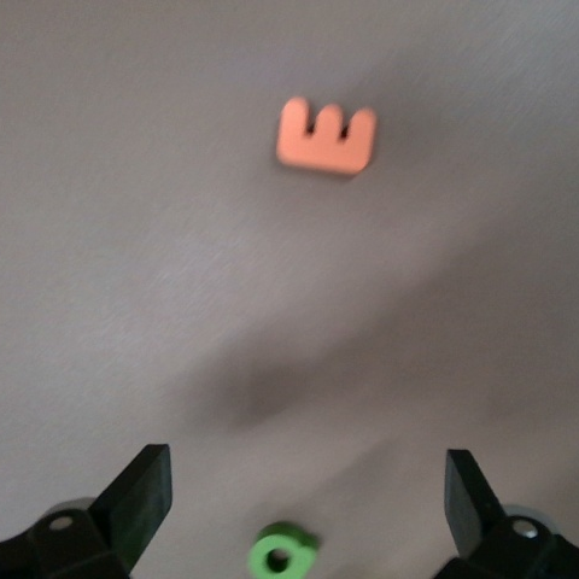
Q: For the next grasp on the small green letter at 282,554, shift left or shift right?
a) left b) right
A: a
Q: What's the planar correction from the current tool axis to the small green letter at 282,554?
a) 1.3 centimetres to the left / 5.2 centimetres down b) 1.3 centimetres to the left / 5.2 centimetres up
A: a
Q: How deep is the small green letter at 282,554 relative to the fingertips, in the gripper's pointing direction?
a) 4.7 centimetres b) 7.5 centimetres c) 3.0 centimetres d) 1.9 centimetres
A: c
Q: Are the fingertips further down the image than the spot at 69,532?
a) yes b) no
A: b
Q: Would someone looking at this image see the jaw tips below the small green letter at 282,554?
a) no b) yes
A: a
